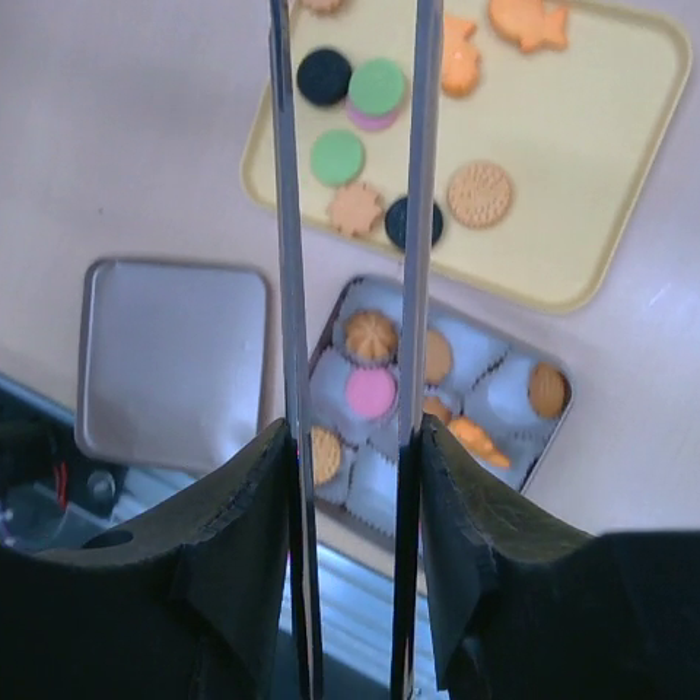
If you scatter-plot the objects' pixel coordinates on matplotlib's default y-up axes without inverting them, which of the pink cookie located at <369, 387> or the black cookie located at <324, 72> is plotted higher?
The pink cookie
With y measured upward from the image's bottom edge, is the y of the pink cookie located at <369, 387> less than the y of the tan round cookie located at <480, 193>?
Yes
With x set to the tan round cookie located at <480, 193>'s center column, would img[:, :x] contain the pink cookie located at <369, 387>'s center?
Yes
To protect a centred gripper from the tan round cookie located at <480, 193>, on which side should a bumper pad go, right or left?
Right
